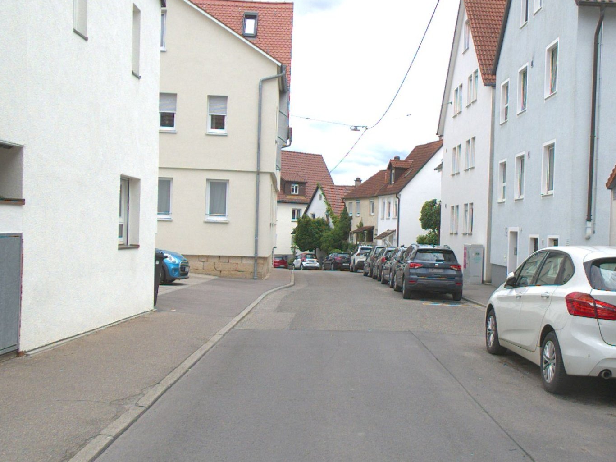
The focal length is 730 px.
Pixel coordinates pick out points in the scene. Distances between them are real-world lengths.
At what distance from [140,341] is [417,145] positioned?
55.1m

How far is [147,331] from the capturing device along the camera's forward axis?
11.3 metres

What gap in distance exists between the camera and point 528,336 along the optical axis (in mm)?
8765

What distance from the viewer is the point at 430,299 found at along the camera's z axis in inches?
827

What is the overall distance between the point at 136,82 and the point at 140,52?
68cm

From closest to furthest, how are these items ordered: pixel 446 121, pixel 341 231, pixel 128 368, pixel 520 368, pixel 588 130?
pixel 128 368, pixel 520 368, pixel 588 130, pixel 446 121, pixel 341 231

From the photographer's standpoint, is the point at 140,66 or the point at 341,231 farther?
the point at 341,231

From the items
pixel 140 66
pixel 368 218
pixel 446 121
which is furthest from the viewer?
pixel 368 218

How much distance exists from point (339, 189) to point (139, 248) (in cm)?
6310

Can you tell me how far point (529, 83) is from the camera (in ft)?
76.0

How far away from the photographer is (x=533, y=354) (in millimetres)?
8632

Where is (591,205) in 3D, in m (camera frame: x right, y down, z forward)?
(7.40, -0.64, 18.56)

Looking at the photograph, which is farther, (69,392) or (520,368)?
(520,368)

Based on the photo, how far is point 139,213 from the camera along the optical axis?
13034mm

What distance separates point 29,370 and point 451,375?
467 cm

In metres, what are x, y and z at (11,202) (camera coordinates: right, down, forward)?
(-3.36, -0.31, 8.51)

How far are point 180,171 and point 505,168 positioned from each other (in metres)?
12.0

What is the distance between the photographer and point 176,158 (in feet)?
87.7

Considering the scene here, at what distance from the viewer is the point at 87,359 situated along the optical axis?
28.7ft

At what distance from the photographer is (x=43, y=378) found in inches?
294

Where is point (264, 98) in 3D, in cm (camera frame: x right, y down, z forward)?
(-158, -462, 2679)

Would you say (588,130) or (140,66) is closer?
(140,66)

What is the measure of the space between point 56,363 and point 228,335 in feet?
12.0
